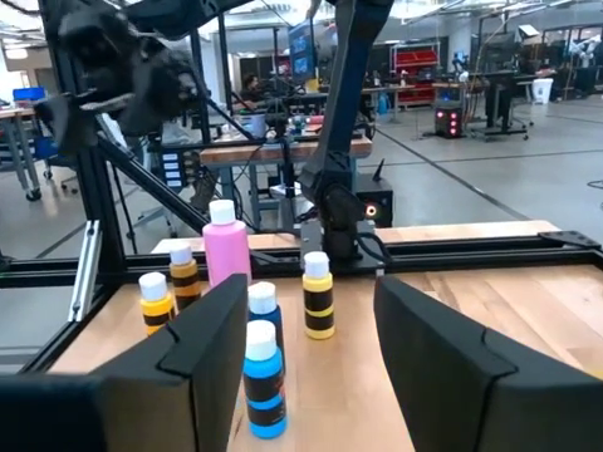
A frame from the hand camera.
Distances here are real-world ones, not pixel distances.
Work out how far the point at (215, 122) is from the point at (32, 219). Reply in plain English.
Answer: Straight-line distance, the point at (215, 122) to the point at (32, 219): 2.61 metres.
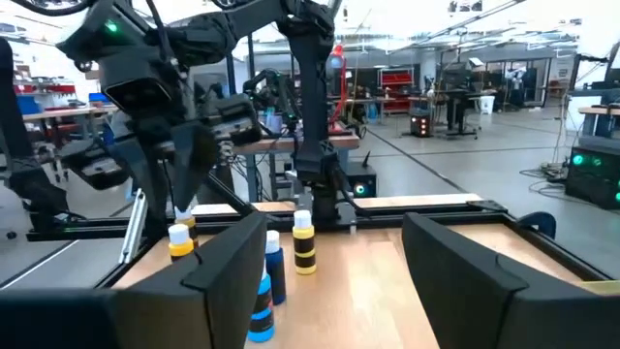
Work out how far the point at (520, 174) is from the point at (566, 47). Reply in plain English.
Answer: Straight-line distance, the point at (520, 174) to the point at (566, 47): 2.81 metres.
